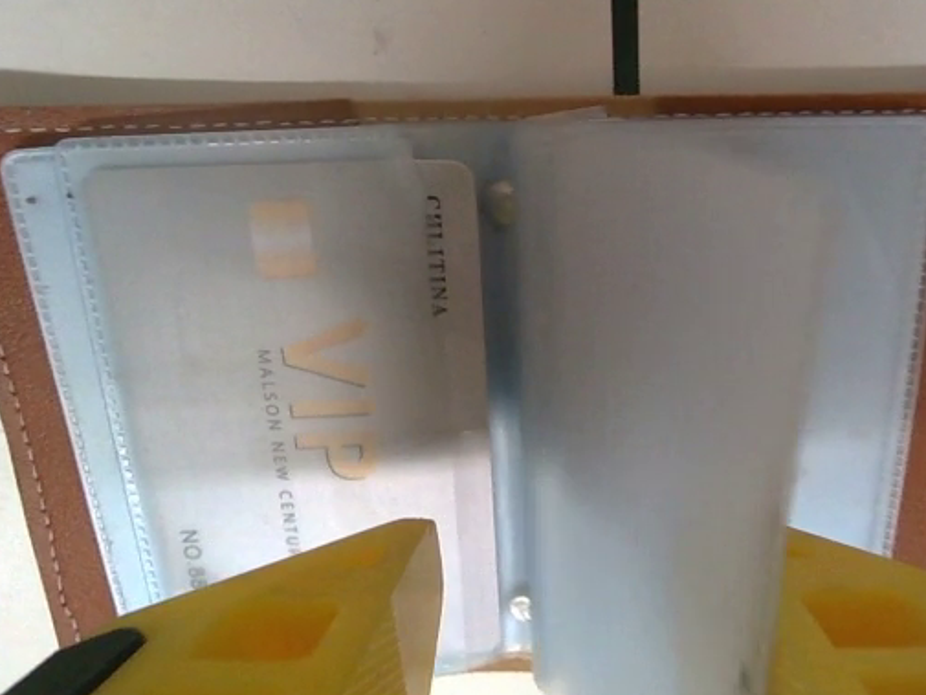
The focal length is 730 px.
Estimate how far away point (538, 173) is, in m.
0.093
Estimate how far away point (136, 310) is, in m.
0.104
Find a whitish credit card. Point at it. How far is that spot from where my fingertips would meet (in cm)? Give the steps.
Where the fingertips would meet: pixel (567, 557), depth: about 9.3 cm
Whitish credit card: pixel (297, 354), depth: about 10.6 cm
Ahead = object depth - fingertip depth = 10.6 - 9.3 = 1.3 cm
Right of the fingertips: about -3.9 cm
Down from the fingertips: about -2.5 cm
Total distance = sqrt(ahead^2 + right^2 + down^2) = sqrt(1.3^2 + (-3.9)^2 + (-2.5)^2) = 4.8 cm
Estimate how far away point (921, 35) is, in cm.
10.7
